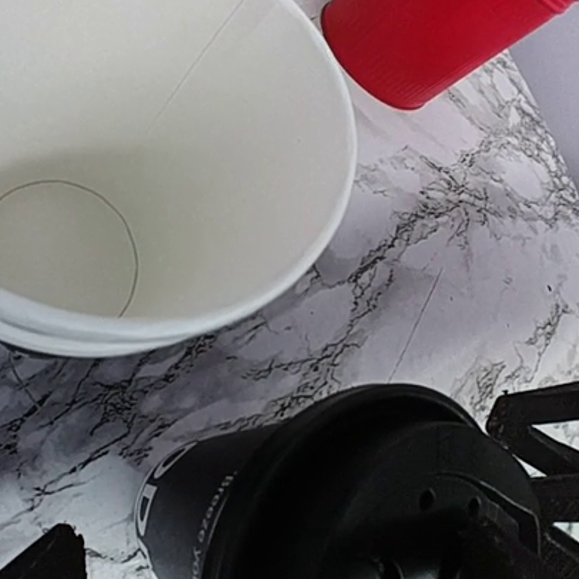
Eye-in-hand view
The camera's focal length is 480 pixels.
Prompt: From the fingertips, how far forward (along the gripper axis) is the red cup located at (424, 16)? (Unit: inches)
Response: Roughly 8.9 in.

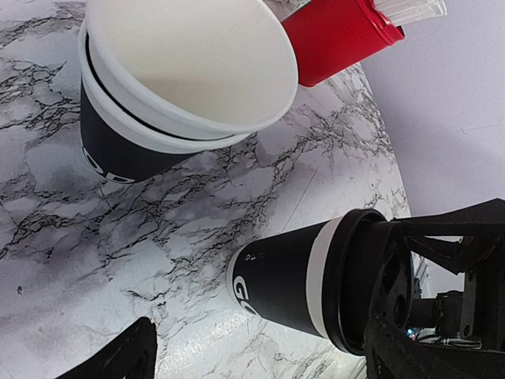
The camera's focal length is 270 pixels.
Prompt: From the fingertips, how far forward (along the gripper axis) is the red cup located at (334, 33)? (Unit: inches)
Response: Roughly 10.0 in.

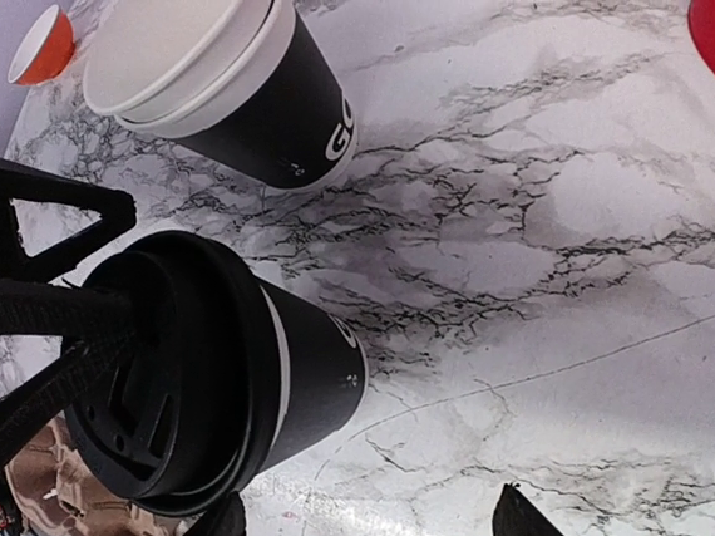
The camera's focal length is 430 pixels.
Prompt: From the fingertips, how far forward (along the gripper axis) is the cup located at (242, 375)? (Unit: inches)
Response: Roughly 1.0 in.

